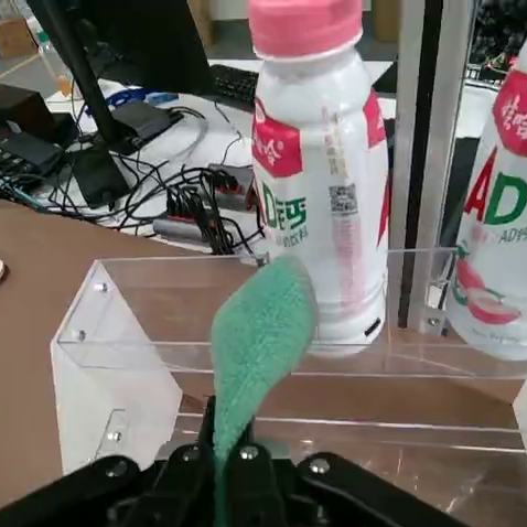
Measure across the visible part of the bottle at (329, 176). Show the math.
Actual span ≈ 5.8 cm
Edge pixels: (256, 179), (388, 175)
Span in the image = √((388 - 256)² + (179 - 175)²) = 132 px
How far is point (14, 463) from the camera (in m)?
0.46
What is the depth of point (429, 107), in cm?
28.6
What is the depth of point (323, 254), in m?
0.20
